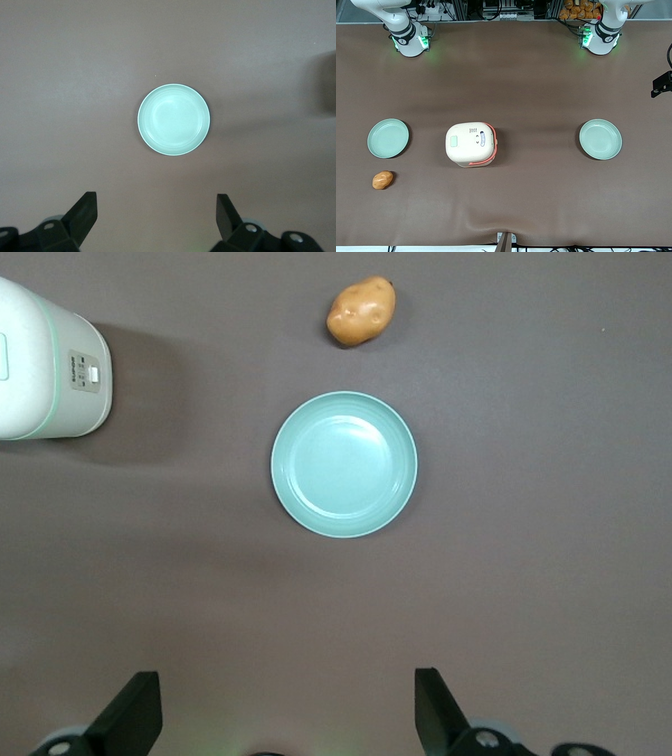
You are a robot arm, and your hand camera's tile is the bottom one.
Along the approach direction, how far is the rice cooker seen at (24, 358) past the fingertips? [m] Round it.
0.29
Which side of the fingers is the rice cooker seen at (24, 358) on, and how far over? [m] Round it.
left 0.28
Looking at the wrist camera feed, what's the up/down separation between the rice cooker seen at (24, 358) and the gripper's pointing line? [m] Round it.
up 0.17
